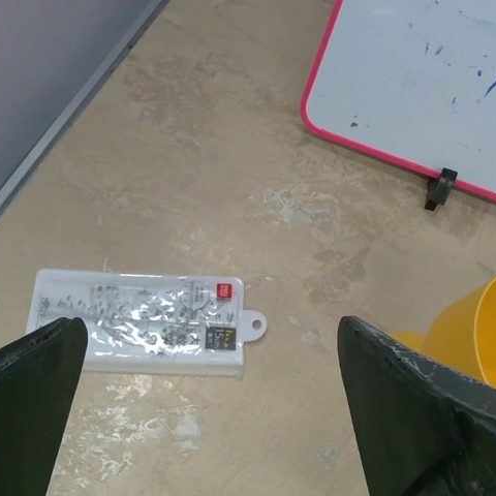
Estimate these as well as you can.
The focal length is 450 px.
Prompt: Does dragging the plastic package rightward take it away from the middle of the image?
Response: no

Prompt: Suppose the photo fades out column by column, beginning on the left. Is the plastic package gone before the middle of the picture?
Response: yes

